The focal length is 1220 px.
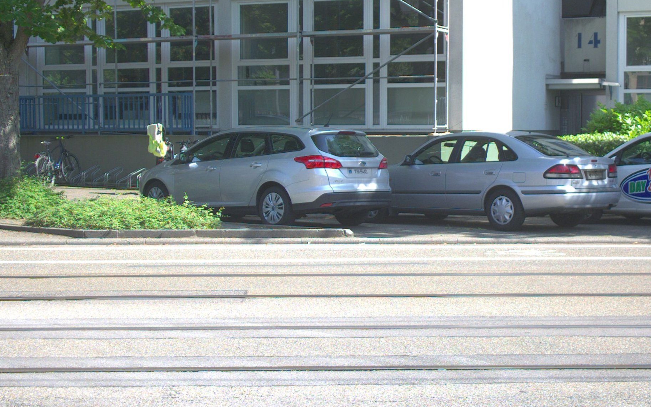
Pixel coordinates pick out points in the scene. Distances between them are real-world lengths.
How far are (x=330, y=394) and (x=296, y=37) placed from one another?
66.9 ft

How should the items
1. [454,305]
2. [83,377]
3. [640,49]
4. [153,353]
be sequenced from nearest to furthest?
[83,377], [153,353], [454,305], [640,49]

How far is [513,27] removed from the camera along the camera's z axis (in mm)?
27558

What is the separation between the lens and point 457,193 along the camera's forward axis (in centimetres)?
1805

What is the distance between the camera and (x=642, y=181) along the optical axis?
18.3 metres

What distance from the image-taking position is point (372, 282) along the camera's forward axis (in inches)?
454

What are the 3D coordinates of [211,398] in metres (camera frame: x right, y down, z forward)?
(-0.63, 1.08, 6.80)

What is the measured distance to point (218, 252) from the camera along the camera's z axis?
14741mm

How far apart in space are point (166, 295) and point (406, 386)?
408 centimetres

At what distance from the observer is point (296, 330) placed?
888cm

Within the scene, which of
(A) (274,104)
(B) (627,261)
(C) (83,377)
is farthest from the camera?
(A) (274,104)

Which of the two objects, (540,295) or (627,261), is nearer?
(540,295)

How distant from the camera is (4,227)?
1728 centimetres

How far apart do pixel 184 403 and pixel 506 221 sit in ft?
36.8

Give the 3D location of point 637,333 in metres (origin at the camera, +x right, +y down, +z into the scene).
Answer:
(2.24, 0.93, 8.78)

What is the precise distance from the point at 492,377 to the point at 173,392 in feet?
6.17

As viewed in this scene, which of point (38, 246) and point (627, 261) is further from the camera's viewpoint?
point (38, 246)

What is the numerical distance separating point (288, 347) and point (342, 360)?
21.4 inches

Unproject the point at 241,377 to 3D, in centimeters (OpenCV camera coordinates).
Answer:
(-49, 102, 721)

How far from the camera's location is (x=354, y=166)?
1696cm

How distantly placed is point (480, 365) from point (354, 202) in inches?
367

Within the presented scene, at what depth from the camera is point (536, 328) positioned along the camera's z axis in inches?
352

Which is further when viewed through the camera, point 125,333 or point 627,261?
point 627,261
